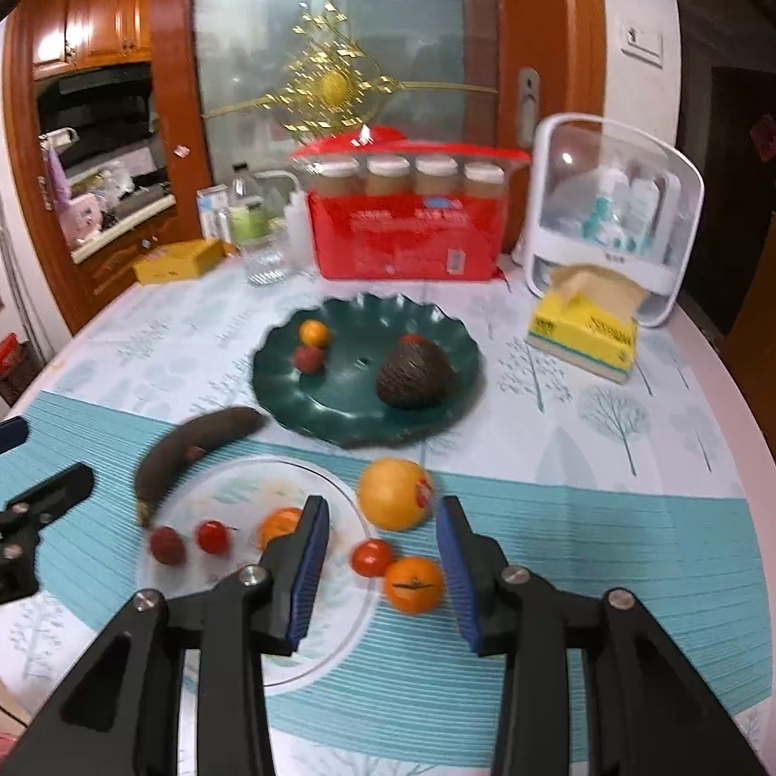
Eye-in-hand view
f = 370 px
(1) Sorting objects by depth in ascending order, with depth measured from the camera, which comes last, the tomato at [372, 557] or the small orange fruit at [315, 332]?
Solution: the small orange fruit
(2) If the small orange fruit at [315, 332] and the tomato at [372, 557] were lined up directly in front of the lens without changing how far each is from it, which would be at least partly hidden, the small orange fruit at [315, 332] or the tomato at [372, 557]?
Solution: the small orange fruit
